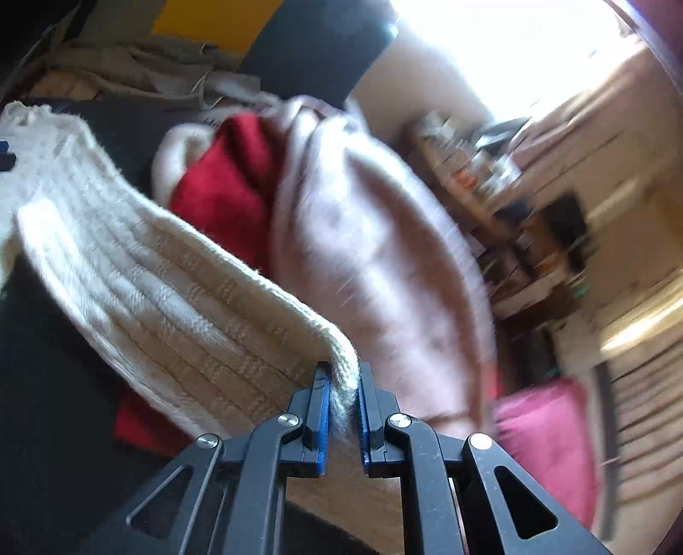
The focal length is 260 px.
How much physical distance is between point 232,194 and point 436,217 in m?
0.19

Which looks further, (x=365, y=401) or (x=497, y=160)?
(x=497, y=160)

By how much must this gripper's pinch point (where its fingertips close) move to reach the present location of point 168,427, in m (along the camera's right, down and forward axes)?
(-0.115, 0.049, 0.001)

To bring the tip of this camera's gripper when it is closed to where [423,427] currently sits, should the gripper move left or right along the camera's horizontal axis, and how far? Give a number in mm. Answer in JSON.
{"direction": "right", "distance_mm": 24}

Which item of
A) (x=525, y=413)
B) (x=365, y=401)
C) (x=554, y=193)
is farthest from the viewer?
(x=554, y=193)

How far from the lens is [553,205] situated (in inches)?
53.74

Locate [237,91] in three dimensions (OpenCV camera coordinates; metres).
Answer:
(-0.262, -0.521, 0.469)

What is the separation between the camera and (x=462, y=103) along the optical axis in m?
0.90

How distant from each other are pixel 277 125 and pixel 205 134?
0.09m

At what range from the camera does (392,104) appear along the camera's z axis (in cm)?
92.5

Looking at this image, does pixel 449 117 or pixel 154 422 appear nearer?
pixel 154 422

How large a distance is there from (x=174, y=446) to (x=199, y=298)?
0.10 m

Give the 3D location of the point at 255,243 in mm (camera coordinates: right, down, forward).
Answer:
(-68, -43, 196)

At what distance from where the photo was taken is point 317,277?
16.0 centimetres

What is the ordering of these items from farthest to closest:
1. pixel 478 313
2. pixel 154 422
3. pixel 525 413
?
pixel 525 413 → pixel 478 313 → pixel 154 422

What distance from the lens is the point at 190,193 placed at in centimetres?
19.6

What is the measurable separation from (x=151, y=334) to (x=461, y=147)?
1.18m

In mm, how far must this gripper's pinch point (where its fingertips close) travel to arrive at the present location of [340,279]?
57

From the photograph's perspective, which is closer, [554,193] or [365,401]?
[365,401]

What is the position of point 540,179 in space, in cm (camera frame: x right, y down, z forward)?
(112.6, -67.0, 104.9)

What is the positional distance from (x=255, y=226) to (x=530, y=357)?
2.40m

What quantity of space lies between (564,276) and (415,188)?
209.6cm

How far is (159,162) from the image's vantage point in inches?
7.71

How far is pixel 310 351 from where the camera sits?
116 millimetres

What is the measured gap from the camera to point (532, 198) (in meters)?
1.26

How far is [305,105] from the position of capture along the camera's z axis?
292 mm

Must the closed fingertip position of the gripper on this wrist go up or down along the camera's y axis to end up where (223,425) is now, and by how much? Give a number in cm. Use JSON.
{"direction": "down", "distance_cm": 3.1}
